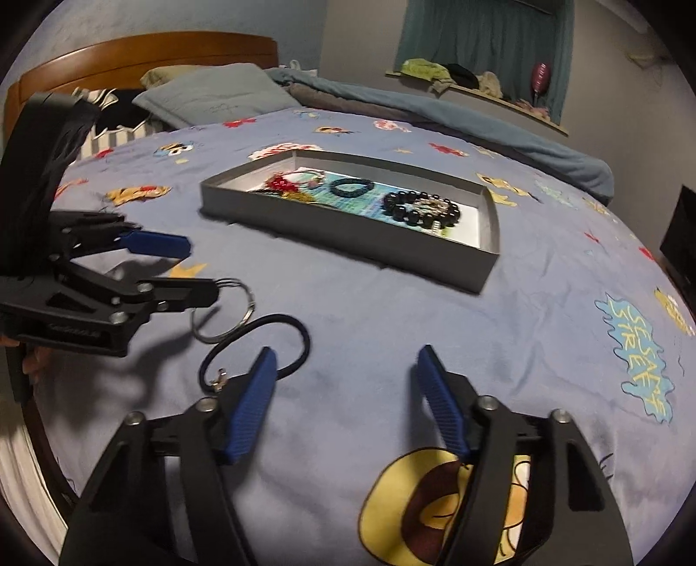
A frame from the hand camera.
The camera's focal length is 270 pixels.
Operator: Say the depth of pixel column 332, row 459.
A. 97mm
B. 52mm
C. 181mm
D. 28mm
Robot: A
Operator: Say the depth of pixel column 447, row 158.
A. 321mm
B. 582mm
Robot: B
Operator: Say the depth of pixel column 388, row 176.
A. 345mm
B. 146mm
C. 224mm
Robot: A
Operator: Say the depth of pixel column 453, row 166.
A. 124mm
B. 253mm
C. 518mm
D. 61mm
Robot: C
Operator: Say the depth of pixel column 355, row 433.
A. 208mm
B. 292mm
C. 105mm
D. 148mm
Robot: C
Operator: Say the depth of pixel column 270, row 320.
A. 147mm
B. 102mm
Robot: A
